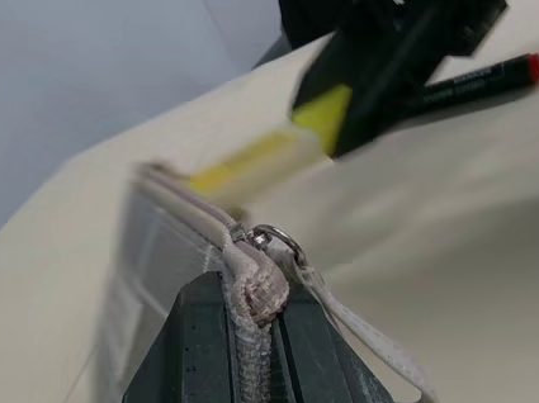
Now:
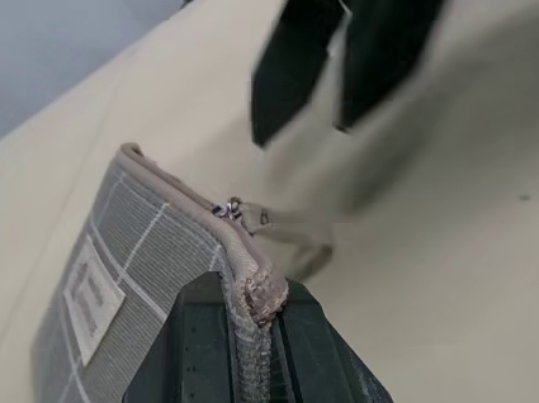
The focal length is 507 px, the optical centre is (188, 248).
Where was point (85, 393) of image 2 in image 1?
hidden
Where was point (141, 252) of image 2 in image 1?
moved
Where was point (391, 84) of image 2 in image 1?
moved
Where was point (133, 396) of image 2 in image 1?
on the gripper
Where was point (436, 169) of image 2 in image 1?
out of view
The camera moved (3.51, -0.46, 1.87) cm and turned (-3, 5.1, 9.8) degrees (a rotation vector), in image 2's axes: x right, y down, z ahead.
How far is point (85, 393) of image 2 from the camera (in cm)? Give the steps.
Match in image 1: hidden, so can't triangulate
Estimated depth: about 17.6 cm
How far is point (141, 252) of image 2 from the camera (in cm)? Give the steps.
Match in image 1: it moved, so can't triangulate
Estimated depth: about 14.6 cm
